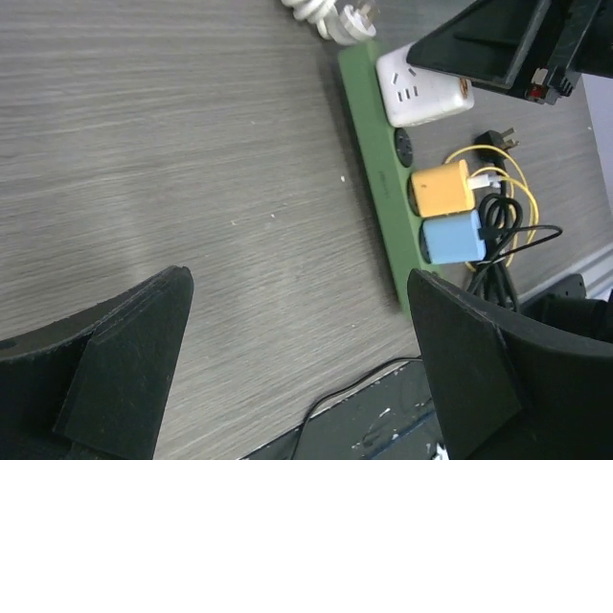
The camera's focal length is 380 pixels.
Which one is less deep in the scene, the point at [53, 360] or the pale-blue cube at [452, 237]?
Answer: The point at [53, 360]
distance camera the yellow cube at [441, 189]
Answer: ~32.0 centimetres
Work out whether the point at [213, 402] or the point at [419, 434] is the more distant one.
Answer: The point at [419, 434]
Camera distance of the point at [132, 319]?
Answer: ~10.0 centimetres
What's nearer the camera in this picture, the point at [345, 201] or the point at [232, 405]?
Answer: The point at [232, 405]
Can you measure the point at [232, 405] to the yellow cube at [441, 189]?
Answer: ~24.2 centimetres
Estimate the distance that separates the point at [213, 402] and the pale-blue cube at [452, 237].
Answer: ~23.3 centimetres
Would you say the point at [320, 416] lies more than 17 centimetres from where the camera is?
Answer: Yes
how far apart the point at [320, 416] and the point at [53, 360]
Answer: ~28.5 centimetres
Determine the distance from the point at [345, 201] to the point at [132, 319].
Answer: ~26.6 centimetres
